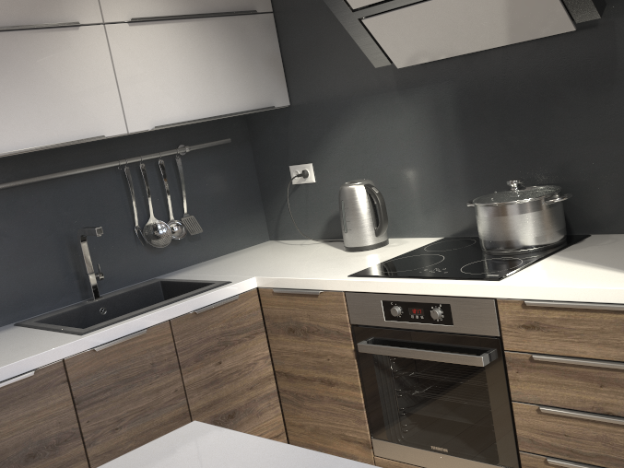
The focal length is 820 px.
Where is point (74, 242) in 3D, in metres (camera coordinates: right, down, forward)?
(-0.93, 0.03, 3.20)

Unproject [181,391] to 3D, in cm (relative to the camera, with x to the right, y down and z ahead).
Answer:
(-45, 54, 281)

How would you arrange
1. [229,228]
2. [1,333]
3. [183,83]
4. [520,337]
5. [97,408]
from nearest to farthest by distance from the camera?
[520,337]
[97,408]
[1,333]
[183,83]
[229,228]

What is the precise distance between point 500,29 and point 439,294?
891 millimetres

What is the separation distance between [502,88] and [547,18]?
34 centimetres

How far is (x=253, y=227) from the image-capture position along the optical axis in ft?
12.5

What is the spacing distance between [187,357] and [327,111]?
1.22 metres

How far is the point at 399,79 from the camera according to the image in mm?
3116

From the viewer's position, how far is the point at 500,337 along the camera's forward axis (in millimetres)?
2339

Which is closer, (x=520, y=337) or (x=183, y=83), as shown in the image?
(x=520, y=337)

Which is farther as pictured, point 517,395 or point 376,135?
point 376,135

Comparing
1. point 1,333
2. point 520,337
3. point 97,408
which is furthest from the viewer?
point 1,333

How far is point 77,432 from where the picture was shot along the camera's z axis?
255 centimetres

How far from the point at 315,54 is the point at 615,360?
1.86 metres

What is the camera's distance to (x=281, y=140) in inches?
144

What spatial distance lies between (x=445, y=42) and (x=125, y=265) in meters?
1.55

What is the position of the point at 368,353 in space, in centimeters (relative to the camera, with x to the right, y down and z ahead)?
(19, 40, 272)

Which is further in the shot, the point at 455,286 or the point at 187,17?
the point at 187,17

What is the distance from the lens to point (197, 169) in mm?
3612

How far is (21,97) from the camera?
274 cm

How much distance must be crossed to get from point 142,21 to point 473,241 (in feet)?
4.84

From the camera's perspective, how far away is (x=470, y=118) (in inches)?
115

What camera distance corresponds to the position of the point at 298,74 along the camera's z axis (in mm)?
3495
